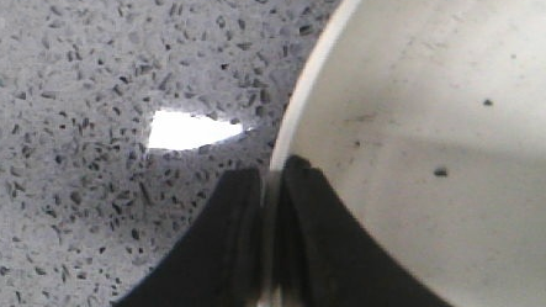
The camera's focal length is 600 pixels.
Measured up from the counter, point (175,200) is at 0.0 cm.
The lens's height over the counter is 14.0 cm.
